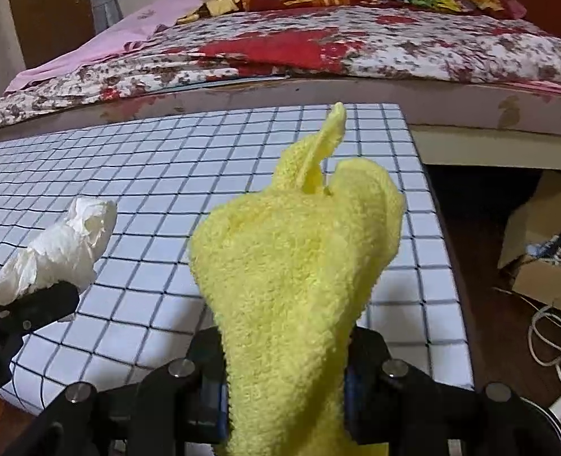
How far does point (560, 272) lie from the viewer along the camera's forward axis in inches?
23.95

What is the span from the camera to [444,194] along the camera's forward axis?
1024 millimetres

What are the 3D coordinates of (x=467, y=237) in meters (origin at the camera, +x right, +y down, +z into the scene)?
(0.528, 0.032, 0.882)

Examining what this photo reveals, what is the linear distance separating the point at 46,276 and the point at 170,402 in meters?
0.123

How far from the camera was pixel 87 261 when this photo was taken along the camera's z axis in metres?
0.166

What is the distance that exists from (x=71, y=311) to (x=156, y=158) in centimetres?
38.5

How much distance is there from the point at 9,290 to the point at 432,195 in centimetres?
38.8

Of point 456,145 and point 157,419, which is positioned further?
point 456,145

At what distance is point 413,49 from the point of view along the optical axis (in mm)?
574

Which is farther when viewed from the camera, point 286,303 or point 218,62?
point 218,62

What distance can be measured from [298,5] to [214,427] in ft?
4.699

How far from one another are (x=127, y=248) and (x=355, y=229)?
0.332 metres

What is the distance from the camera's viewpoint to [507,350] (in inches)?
24.39

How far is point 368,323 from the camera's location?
0.255 m

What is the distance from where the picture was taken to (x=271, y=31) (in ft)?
2.502

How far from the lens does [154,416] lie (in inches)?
2.46

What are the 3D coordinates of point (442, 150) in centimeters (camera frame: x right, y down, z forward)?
(34.8, -16.4, 67.5)

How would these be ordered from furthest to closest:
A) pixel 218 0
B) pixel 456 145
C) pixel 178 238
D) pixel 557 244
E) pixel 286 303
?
pixel 218 0, pixel 557 244, pixel 456 145, pixel 178 238, pixel 286 303

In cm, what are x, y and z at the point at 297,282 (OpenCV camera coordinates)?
(0.4, 1.3, 8.4)

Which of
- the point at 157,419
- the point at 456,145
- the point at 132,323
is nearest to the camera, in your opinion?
the point at 157,419

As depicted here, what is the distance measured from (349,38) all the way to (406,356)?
2.016ft

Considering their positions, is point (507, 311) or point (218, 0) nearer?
point (507, 311)

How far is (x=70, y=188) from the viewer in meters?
0.473
